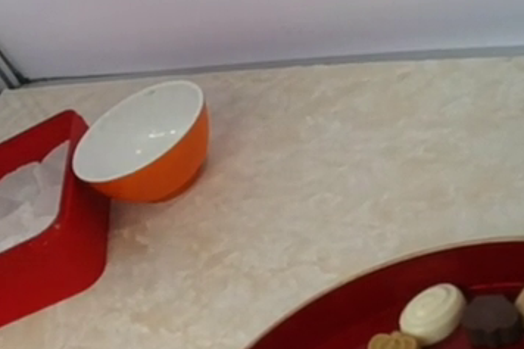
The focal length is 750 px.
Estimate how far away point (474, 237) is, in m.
0.405
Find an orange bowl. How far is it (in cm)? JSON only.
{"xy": [134, 143], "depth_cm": 61.7}
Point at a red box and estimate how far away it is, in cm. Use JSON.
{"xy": [59, 262], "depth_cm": 53.9}
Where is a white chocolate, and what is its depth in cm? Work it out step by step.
Location: (429, 317)
Edges: (413, 298), (455, 327)
Span in pixels = √((455 - 413)² + (327 - 298)²) = 51 px
True span ≈ 2.6 cm
Depth = focal length · true span / span in pixels = 750 · 2.6 / 51 = 38.2 cm
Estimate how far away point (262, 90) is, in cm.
64.3
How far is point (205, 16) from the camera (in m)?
0.721
